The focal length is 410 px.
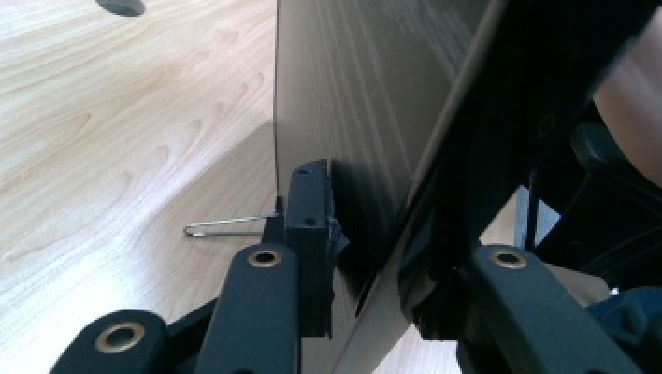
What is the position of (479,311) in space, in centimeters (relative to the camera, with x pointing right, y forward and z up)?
(2.7, 7.5, -2.3)

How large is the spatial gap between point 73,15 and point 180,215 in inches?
9.76

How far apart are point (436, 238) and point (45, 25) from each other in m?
0.435

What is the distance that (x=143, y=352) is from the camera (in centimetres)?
5.6

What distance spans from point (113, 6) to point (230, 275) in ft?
1.503

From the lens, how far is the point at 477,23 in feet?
0.152

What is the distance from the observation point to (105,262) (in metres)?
0.258

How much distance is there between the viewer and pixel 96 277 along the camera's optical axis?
0.251 m

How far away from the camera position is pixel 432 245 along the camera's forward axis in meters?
0.073

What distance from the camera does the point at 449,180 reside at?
6.1 centimetres

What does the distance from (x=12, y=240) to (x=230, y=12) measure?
1.247ft

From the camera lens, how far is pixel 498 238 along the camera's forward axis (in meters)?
0.468

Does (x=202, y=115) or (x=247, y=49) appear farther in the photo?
(x=247, y=49)

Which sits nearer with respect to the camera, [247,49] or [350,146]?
[350,146]

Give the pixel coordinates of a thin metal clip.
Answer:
(225, 225)

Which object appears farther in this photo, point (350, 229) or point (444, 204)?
point (350, 229)

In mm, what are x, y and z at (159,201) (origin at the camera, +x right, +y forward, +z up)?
(-131, 304, -11)

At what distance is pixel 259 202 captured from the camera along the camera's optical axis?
0.346 metres
